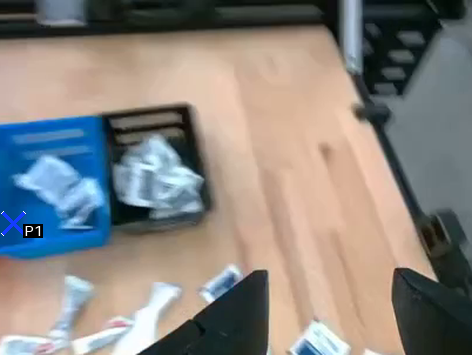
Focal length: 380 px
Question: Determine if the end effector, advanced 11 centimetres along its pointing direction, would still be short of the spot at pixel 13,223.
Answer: yes

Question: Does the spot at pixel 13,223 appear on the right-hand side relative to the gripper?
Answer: no

